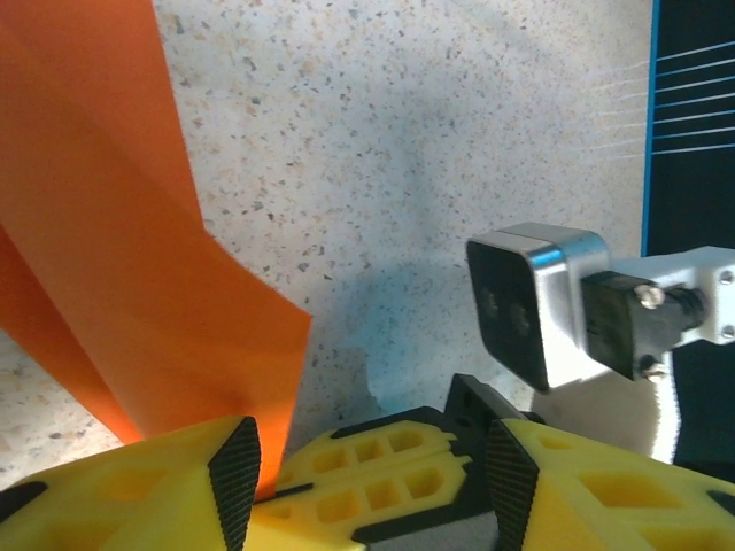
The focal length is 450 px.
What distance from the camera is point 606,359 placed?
0.114 m

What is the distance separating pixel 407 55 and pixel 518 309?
121mm

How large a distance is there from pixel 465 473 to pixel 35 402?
105 mm

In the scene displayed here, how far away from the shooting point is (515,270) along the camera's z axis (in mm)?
124

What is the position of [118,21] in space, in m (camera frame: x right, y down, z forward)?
(-0.059, -0.060, 0.105)

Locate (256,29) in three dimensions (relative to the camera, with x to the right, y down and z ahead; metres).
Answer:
(-0.034, -0.075, 0.135)

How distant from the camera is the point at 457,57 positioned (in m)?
0.214

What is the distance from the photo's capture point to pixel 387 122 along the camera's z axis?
180 millimetres

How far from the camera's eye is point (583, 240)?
0.380 ft

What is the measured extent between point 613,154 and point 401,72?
0.312m

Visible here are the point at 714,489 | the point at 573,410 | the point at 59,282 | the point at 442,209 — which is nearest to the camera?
the point at 714,489

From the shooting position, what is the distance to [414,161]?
0.638ft

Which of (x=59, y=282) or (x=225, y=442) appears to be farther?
(x=59, y=282)

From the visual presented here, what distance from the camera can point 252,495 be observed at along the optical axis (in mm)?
93

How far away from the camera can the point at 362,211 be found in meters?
0.173

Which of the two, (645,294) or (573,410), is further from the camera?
(573,410)

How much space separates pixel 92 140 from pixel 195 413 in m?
0.072
